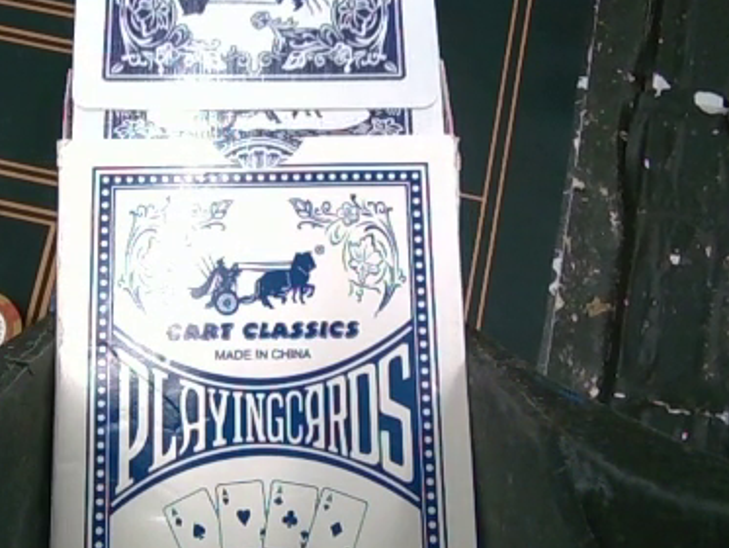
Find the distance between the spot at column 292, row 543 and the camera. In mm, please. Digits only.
114
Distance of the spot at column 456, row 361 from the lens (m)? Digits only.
0.12
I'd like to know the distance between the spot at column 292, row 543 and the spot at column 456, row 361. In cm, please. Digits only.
4
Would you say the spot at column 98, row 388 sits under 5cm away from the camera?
No
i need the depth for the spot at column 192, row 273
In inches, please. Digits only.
5
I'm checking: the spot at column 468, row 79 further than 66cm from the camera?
No
